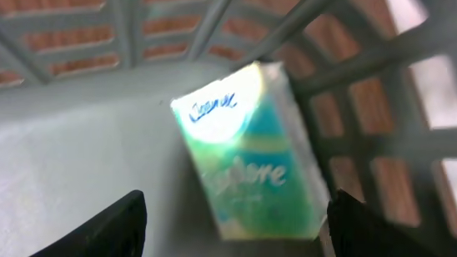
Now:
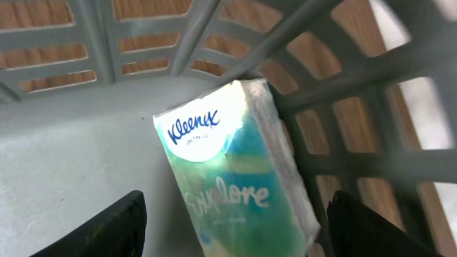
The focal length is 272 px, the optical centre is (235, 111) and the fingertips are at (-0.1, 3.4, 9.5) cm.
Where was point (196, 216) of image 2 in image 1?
[214, 195]
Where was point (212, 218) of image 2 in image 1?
[229, 196]
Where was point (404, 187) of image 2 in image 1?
[419, 167]
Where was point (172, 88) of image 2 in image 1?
[189, 73]
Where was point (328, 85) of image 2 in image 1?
[343, 68]
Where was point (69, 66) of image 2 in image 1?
[95, 48]
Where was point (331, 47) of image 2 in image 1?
[348, 29]
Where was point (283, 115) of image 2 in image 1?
[299, 98]
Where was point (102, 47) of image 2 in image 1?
[127, 30]
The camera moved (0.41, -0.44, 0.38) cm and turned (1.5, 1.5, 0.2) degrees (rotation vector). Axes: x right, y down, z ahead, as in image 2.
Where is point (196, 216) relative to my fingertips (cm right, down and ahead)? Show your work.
Match in image 1: (214, 195)
Lens distortion: small
With the camera's turn undone = (214, 195) rotated by (-1.5, -1.5, -0.2) degrees = (207, 203)
Disparity in y = 203 - 216 = -13 px
Pixels from centre = 203 - 111 = 92 px
Depth = (focal length · move down - pixels from centre · move ahead) / disparity = (272 · (-0.44) - 92 · 0.38) / (-13) = (-119.68 - 34.96) / (-13) = -154.64 / (-13) = 11.9 cm
Right of the camera = (x - centre x) · depth / focal length = (196 - 235) · 11.9 / 272 = -1.7 cm
Down from the camera = (y - centre y) · depth / focal length = (216 - 111) · 11.9 / 272 = 4.6 cm
From the fingertips = (right, down, depth) - fingertips = (-1.7, 4.6, 11.9) - (-0.1, 3.4, 9.5) = (-1.6, 1.2, 2.4) cm
Would the fingertips close on that exact spot? no
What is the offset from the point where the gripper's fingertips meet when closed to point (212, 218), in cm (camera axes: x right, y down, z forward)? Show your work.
Match in image 1: (229, 196)
Lens distortion: small
With the camera's turn undone = (229, 196) rotated by (-1.5, -1.5, -0.2) degrees = (222, 204)
Disparity in y = 204 - 218 = -14 px
Pixels from centre = 204 - 111 = 93 px
Depth = (focal length · move down - pixels from centre · move ahead) / disparity = (272 · (-0.44) - 93 · 0.38) / (-14) = (-119.68 - 35.34) / (-14) = -155.02 / (-14) = 11.1 cm
Right of the camera = (x - centre x) · depth / focal length = (212 - 235) · 11.1 / 272 = -0.9 cm
Down from the camera = (y - centre y) · depth / focal length = (218 - 111) · 11.1 / 272 = 4.4 cm
From the fingertips = (right, down, depth) - fingertips = (-0.9, 4.4, 11.1) - (-0.1, 3.4, 9.5) = (-0.8, 1.0, 1.6) cm
Would the fingertips close on that exact spot? maybe
